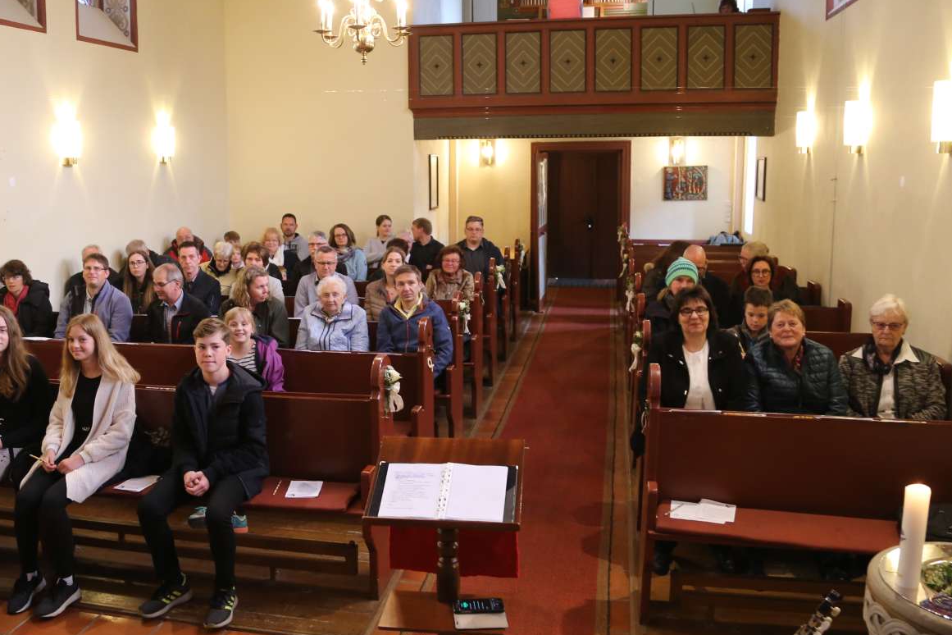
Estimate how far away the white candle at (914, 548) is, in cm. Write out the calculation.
Endpoints: (918, 482), (907, 597)
Actual size ≈ 30.2 cm
Size in pixels = √((918 − 907)² + (597 − 482)²) = 116 px
Focal length ≈ 950 px
Depth = focal length × actual size ÷ size in pixels = 950 × 30.2 ÷ 116 = 247.3 cm
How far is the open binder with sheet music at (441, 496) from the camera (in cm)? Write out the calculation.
Endpoints: (382, 489), (506, 494)
Actual size ≈ 31.3 cm
Size in pixels = √((506 − 382)² + (494 − 489)²) = 124 px
Depth = focal length × actual size ÷ size in pixels = 950 × 31.3 ÷ 124 = 239.8 cm
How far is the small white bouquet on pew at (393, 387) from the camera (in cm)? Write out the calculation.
Endpoints: (388, 364), (392, 416)
Actual size ≈ 26.8 cm
Size in pixels = √((392 − 388)² + (416 − 364)²) = 52 px
Depth = focal length × actual size ÷ size in pixels = 950 × 26.8 ÷ 52 = 489.6 cm
